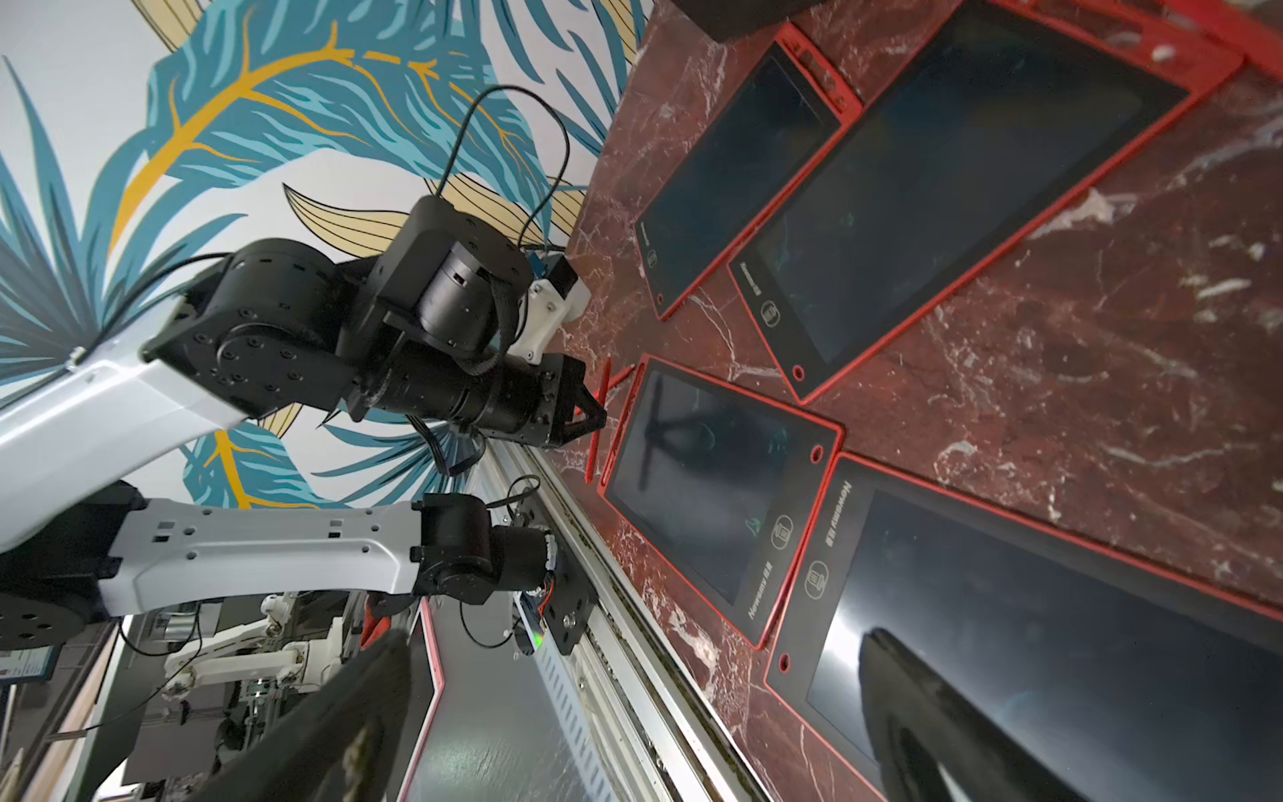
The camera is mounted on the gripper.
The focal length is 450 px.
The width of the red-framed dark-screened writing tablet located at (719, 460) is 0.14 m.
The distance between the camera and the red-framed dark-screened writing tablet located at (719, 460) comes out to 0.35 m.
